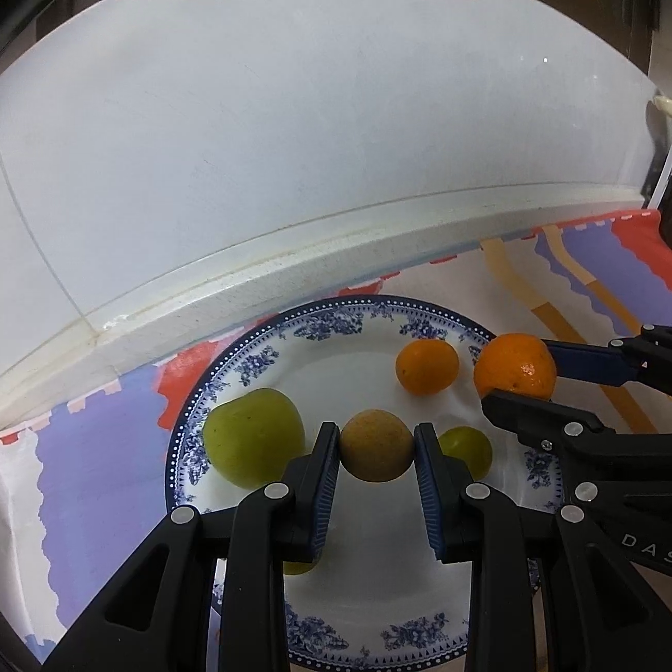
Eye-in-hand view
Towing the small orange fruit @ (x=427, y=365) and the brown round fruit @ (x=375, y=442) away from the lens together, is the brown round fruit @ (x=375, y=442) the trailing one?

Yes

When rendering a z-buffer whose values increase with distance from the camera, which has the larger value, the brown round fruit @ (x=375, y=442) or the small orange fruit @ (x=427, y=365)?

The small orange fruit

